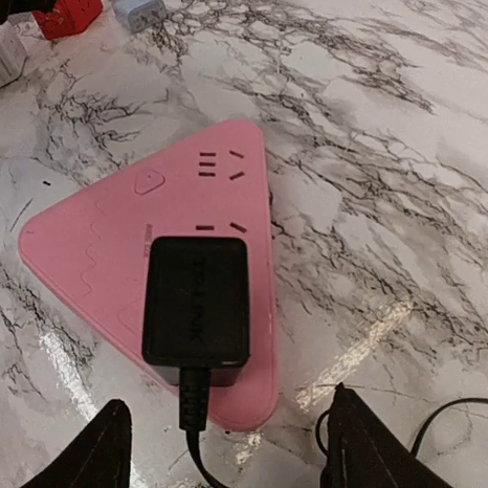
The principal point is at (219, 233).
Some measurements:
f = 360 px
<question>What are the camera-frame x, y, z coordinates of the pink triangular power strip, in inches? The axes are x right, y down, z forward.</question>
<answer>(-0.3, -0.9, 6.5)</answer>
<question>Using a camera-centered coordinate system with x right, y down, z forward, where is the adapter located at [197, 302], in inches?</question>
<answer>(-0.2, 0.7, 3.5)</answer>
